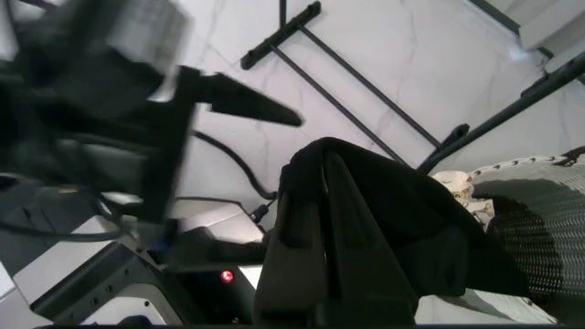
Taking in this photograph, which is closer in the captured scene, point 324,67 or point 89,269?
point 89,269

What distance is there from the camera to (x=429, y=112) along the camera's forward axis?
108.7 centimetres

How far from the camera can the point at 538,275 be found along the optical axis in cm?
82.2

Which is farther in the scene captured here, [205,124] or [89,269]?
[205,124]

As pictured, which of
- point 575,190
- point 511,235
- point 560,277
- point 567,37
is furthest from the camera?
point 567,37

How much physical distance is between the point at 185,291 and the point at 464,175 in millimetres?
558

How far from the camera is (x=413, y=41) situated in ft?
3.833

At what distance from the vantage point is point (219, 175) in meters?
0.997

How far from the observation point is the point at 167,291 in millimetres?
452

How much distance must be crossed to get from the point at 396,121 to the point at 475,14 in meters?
0.620

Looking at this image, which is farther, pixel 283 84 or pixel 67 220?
pixel 283 84

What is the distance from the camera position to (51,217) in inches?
17.47

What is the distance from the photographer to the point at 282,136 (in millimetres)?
1041

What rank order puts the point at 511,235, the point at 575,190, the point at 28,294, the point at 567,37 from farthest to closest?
the point at 567,37 > the point at 511,235 > the point at 575,190 > the point at 28,294

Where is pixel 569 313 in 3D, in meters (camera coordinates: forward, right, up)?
(0.662, 0.632, -0.336)

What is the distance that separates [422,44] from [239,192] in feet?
3.009

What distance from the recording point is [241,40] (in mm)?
1146

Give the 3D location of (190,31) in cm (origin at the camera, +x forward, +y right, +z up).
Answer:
(114.5, -38.7, 51.9)

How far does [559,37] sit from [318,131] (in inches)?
37.54

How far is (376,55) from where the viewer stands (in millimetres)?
1147

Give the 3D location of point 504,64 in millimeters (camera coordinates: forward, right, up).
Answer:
(1152, 842, 397)

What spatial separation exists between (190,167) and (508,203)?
98.1 cm
